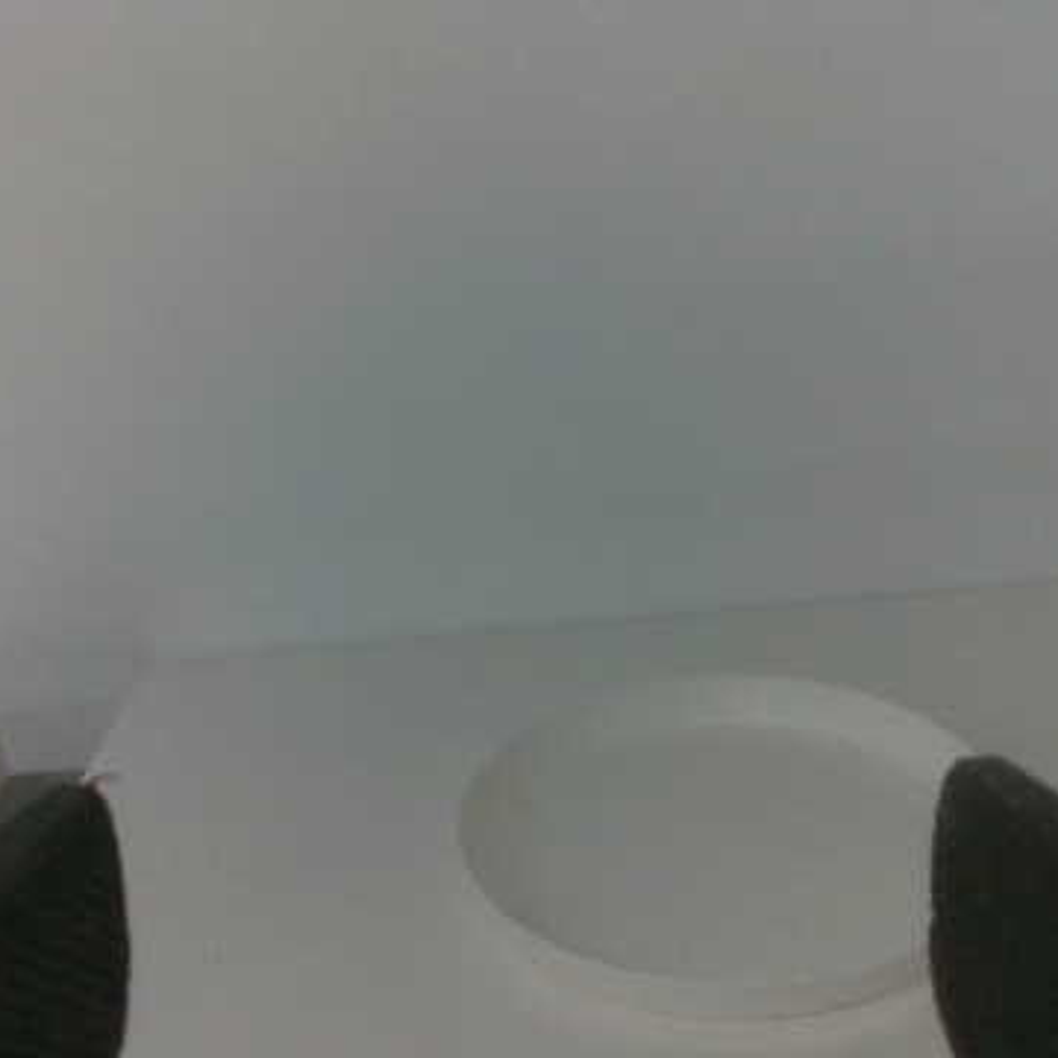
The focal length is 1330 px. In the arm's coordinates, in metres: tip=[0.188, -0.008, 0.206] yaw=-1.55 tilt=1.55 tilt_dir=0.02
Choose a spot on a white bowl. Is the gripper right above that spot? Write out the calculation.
White bowl: pixel (706, 877)
Going straight down, the gripper lands: below the image
Offset right in the image ≈ 0.058 m
Offset up in the image ≈ 0.278 m
Image right, in the arm's axes = (cos(yaw), sin(yaw)) = (cos(-1.55), sin(-1.55)) = (0.021, -1.000)
Image up, in the arm's axes = (-sin(yaw), cos(yaw)) = (1.000, 0.021)
Move = offset right × image right + offset up × image up = 0.058 × (0.021, -1.000) + 0.278 × (1.000, 0.021) = (0.279, -0.052) m
New position = tip + move = (0.188, -0.008) + (0.279, -0.052) = (0.467, -0.060) m
Length of the move = √(0.279² + (-0.052)²) = 0.284 m
Lined up (within 0.02 m)? 0.284 ≥ 0.02, so no
